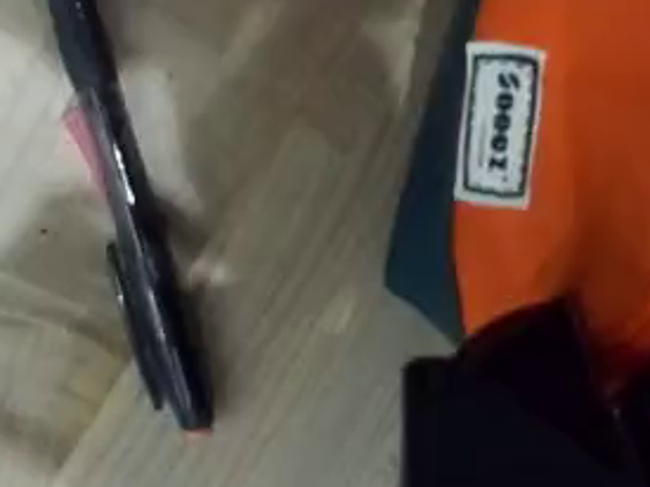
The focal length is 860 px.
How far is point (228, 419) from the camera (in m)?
0.246
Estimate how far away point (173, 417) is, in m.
0.241
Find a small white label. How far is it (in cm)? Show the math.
Pixel: (502, 93)
Edges: (491, 204), (506, 46)
Apparent size = sqrt((506 - 491)**2 + (204 - 46)**2) = 159 px
True size ~ 3.6 cm
Distance = focal length * true size / apparent size = 860 * 3.6 / 159 = 19.5 cm
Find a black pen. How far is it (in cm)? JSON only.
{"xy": [140, 256], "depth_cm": 22.1}
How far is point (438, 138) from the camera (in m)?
0.231
